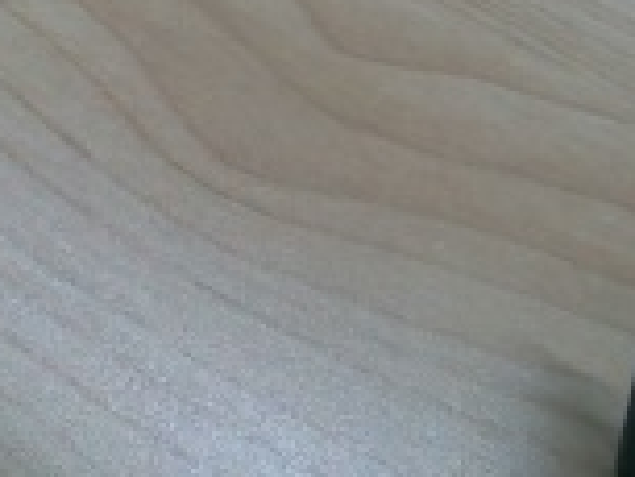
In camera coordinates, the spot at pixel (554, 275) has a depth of 0.117 metres.
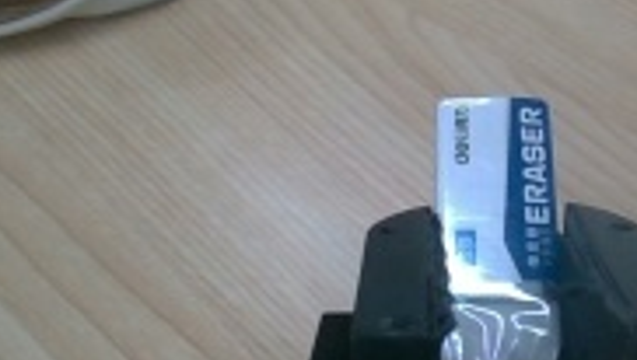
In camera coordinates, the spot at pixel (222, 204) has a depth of 0.186 metres.
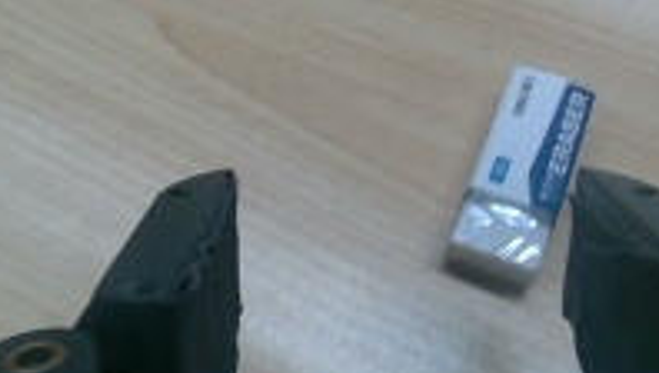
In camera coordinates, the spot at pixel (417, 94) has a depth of 0.161 metres.
